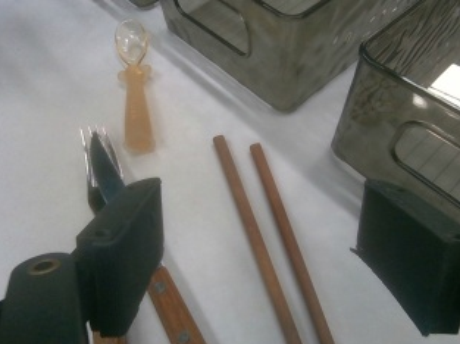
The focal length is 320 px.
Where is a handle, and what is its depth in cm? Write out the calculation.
Location: (185, 337)
Edge pixels: (162, 320), (187, 307)
Size in the image = √((187 - 162)² + (320 - 307)²) = 28 px
Actual size ≈ 1.3 cm
Distance = focal length × actual size / size in the image = 320 × 1.3 / 28 = 14.9 cm
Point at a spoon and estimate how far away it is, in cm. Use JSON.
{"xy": [131, 34], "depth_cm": 28.7}
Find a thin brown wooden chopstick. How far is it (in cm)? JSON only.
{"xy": [259, 247], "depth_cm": 18.0}
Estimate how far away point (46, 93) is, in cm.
26.0
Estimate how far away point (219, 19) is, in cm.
28.3
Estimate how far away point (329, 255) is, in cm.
17.6
